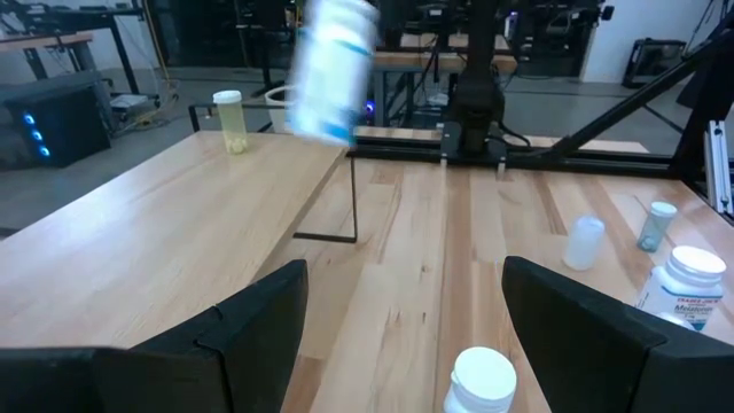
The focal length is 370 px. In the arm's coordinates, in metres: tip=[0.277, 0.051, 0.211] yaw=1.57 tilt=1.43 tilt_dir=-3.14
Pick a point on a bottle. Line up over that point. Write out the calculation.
Bottle: at (483, 374)
Spot straight below the gripper: below the picture
Gap right in the picture ~ 0.061 m
Gap up in the picture ~ 0.072 m
Picture right, in the arm's axes = (cos(yaw), sin(yaw)) = (cos(1.57), sin(1.57)) = (0.001, 1.000)
Picture up, in the arm's axes = (-sin(yaw), cos(yaw)) = (-1.000, 0.001)
Move = gap right * picture right + gap up * picture up = 0.061 * (0.001, 1.000) + 0.072 * (-1.000, 0.001) = (-0.072, 0.061) m
New position = tip + move = (0.277, 0.051) + (-0.072, 0.061) = (0.205, 0.112) m
Length of the move = sqrt((-0.072)**2 + 0.061**2) = 0.094 m
Lined up already (within 0.02 m)? 0.094 >= 0.02, so no
